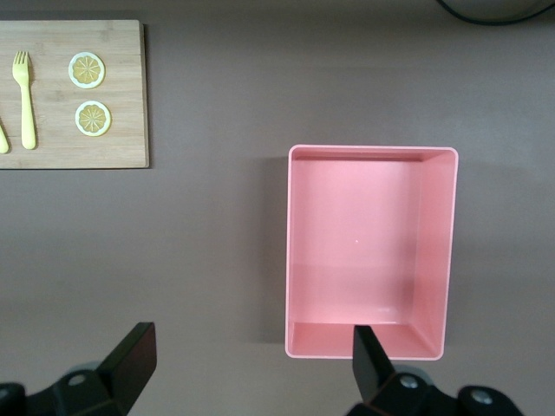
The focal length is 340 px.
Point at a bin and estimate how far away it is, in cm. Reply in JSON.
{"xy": [434, 252], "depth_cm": 53.0}
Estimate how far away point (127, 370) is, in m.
0.121
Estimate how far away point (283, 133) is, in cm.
57.3
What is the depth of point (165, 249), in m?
0.598
